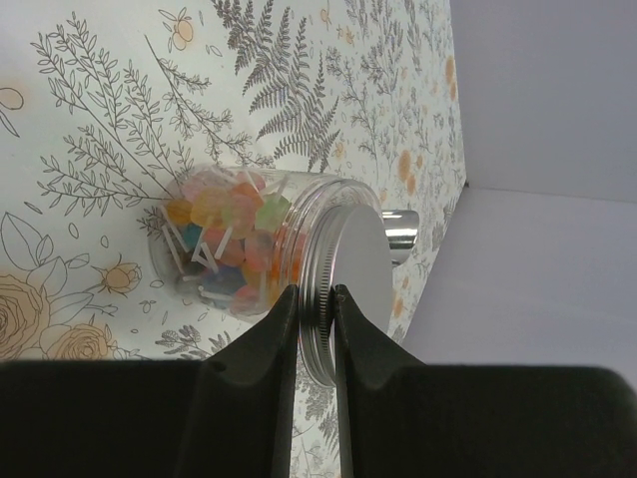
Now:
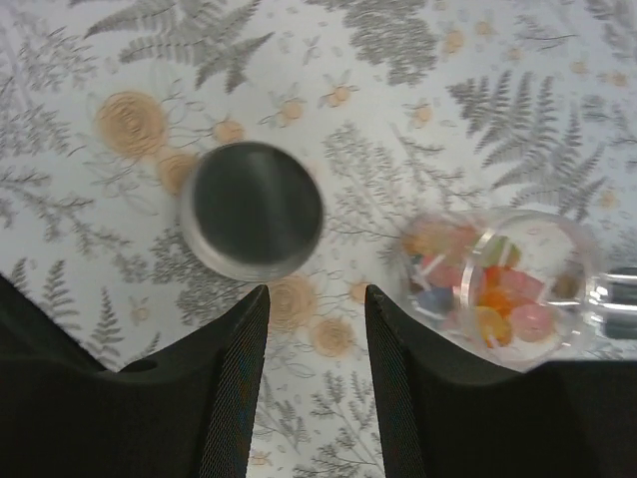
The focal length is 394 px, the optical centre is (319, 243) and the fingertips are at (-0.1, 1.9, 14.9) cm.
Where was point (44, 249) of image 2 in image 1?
out of view
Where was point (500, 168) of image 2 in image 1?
[265, 113]
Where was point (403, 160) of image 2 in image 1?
[164, 92]
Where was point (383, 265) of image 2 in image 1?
[146, 238]
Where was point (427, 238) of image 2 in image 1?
[205, 202]
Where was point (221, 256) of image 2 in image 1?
out of view
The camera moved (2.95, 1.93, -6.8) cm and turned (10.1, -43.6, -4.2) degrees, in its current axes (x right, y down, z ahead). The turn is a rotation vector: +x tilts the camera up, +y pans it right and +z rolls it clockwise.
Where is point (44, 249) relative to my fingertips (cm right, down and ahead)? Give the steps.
Same point in image 1: out of view, so can't triangulate
Depth ≈ 23.0 cm
Right of the camera ≈ -16.3 cm
Down from the camera ≈ 0.4 cm
Offset = (right, down, depth) − fingertips = (-16.3, 0.4, 23.0) − (-0.1, 1.9, 14.9) = (-16.2, -1.5, 8.1) cm
Between the fingers? no
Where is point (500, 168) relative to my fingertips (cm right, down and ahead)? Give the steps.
Same point in image 1: (265, 113)
Lens distortion: small
Without the rotation = (265, 113) rotated by (-10.1, 43.6, 4.2) degrees = (608, 178)
Disparity in x = 608 − 500 = 108 px
Pixels from centre = 608 − 319 = 289 px
Depth = (focal length × move right − pixels from centre × move ahead) / disparity = (394 × 2.95 − 289 × (-6.8)) / 108 = (1162.3 − (-1965.2)) / 108 = 3127.5 / 108 = 29.0 cm
Right of the camera = (x − centre x) × depth / focal length = (500 − 319) × 29.0 / 394 = 13.3 cm
Down from the camera = (y − centre y) × depth / focal length = (168 − 243) × 29.0 / 394 = -5.5 cm
Offset = (right, down, depth) − fingertips = (13.3, -5.5, 29.0) − (-0.1, 1.9, 14.9) = (13.4, -7.4, 14.1) cm
Between the fingers? no
